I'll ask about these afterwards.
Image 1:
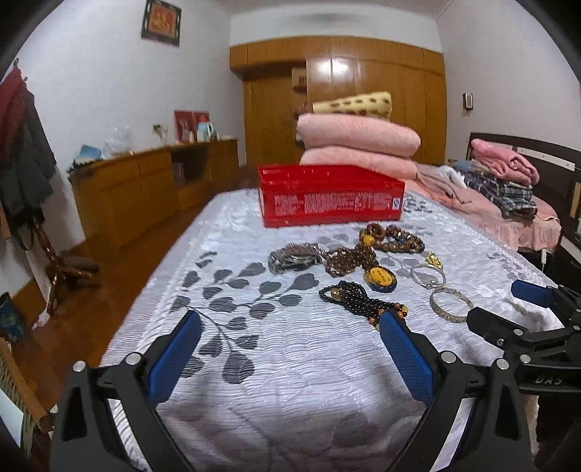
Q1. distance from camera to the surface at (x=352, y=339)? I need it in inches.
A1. Approximately 6 in.

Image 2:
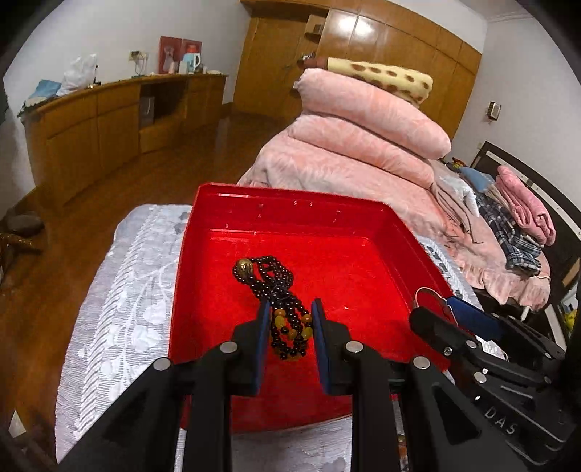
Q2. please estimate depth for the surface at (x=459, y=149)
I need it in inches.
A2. Approximately 88 in.

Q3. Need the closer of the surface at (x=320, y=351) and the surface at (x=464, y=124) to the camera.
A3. The surface at (x=320, y=351).

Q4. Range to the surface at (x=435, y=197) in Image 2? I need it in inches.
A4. Approximately 30 in.

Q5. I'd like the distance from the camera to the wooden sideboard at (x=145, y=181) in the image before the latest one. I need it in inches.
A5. Approximately 54 in.

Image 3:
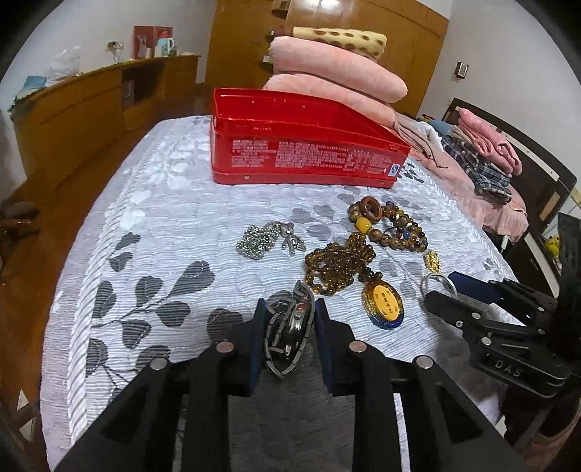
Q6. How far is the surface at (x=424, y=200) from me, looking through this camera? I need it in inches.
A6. Approximately 12 in.

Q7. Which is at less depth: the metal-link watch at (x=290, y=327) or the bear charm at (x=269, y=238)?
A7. The metal-link watch.

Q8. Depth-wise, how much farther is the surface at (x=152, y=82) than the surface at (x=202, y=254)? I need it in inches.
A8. Approximately 47 in.

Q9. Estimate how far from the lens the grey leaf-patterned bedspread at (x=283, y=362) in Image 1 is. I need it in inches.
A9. Approximately 5 in.

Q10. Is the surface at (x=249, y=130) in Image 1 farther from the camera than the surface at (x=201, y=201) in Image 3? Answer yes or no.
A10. Yes.

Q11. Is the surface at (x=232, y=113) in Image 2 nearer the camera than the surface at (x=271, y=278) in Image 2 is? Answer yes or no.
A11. No.

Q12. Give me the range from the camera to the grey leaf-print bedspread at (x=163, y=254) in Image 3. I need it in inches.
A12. Approximately 6 in.

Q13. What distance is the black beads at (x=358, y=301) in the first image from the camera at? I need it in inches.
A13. Approximately 7 in.

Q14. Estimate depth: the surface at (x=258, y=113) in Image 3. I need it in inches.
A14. Approximately 14 in.

